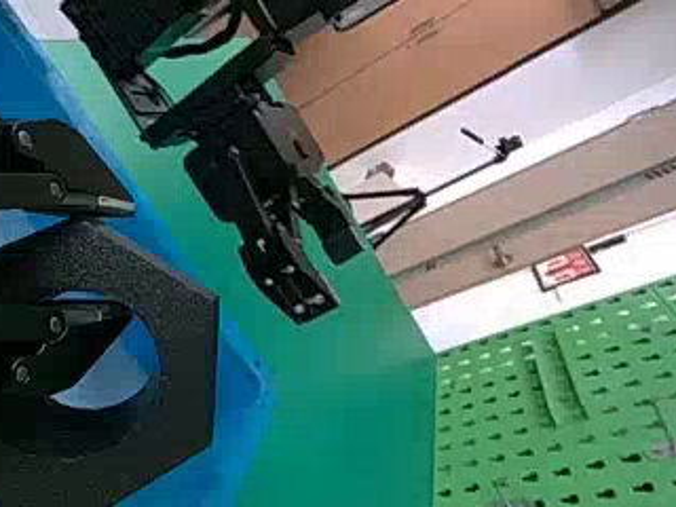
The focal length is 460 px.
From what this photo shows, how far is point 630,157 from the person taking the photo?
182.6 centimetres

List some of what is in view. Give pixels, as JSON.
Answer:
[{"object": "black hexagonal nut", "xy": [189, 358]}]

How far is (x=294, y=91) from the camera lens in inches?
118.72

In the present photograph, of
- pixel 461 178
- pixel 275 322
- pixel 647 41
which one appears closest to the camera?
pixel 275 322

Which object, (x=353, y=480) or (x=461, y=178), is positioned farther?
(x=461, y=178)

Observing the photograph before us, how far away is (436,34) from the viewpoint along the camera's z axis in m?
2.772

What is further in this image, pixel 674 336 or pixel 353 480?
pixel 674 336

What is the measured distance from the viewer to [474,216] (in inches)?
82.81

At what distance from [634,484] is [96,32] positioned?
837mm

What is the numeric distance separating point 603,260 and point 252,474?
1250mm

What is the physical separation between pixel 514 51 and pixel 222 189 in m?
2.905

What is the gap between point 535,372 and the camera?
3.122 feet

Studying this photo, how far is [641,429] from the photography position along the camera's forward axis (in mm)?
731

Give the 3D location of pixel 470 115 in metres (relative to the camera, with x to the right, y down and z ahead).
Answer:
(0.776, -0.819, 2.738)

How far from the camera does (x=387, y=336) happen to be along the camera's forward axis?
3.098ft

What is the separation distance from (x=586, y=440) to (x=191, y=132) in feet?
2.634

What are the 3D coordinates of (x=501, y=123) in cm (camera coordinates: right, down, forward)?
(94.8, -75.7, 270.1)

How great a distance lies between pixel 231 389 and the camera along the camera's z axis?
371mm
